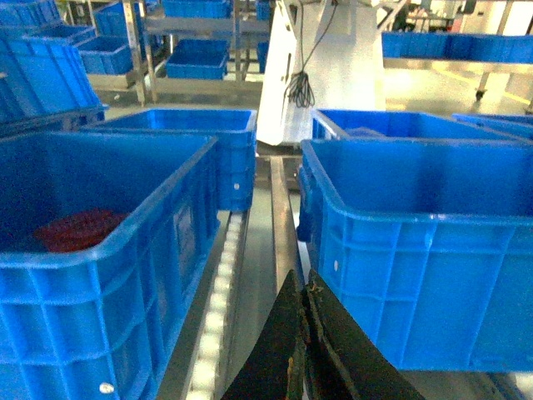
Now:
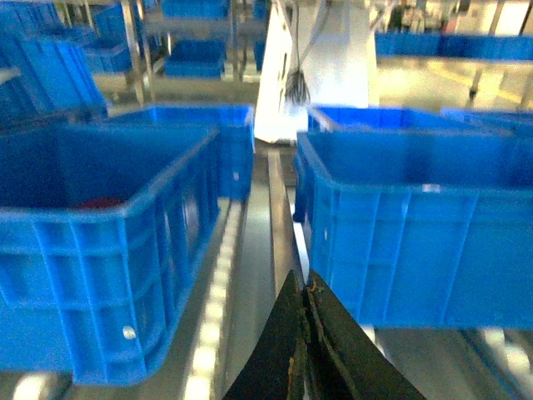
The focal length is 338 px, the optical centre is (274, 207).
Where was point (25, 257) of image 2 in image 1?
out of view
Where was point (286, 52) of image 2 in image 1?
[290, 53]
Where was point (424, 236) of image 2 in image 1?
[450, 270]
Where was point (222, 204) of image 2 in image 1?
[222, 216]
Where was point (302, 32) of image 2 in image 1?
[307, 32]
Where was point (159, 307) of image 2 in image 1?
[144, 352]
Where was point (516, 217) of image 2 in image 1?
out of view
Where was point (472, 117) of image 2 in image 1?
[485, 122]
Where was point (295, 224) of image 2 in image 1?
[299, 240]
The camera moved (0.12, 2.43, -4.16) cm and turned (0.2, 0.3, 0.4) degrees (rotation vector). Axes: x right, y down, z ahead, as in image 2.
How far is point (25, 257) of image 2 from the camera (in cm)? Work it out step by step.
Same point in image 1: out of view, so can't triangulate
Depth ~ 23.9 cm
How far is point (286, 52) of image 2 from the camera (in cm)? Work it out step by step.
Same point in image 1: (290, 53)
Lens distortion: small
Without the rotation = (290, 53) rotated by (-0.2, -0.3, -0.4) degrees = (287, 54)
Disparity in y = 54 - 52 = 2 px, too small to triangulate
Depth ~ 126.5 cm
